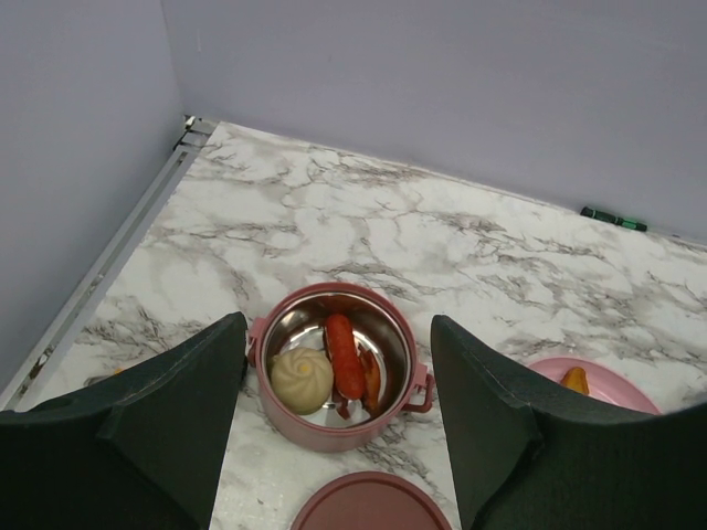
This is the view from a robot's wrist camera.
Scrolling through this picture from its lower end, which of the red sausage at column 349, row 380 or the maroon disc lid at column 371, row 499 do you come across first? the maroon disc lid
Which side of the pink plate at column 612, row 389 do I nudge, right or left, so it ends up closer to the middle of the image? right
